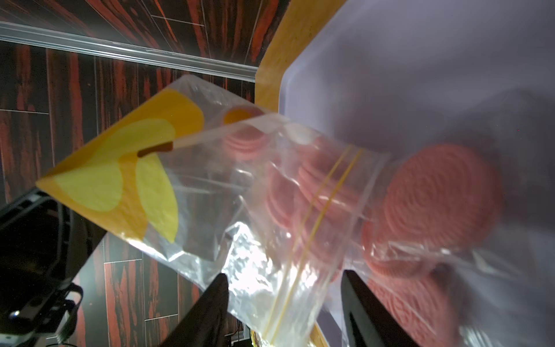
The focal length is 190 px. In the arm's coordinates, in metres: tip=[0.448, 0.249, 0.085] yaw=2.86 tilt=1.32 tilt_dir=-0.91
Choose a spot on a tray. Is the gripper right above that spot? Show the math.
Tray: at (420, 60)
Going straight down, the gripper lands at: (400, 268)
Gap right in the image ≈ 0.026 m
Gap up in the image ≈ 0.109 m
Image right, in the arm's axes = (cos(yaw), sin(yaw)) = (cos(2.86), sin(2.86)) = (-0.961, 0.278)
Image up, in the arm's axes = (-sin(yaw), cos(yaw)) = (-0.278, -0.961)
Move = gap right × image right + gap up × image up = 0.026 × (-0.961, 0.278) + 0.109 × (-0.278, -0.961) = (-0.055, -0.098) m
New position = tip + move = (0.448, 0.249) + (-0.055, -0.098) = (0.393, 0.151) m
Length of the move = √((-0.055)² + (-0.098)²) = 0.112 m
Lined up (within 0.02 m)? 0.112 ≥ 0.02, so no
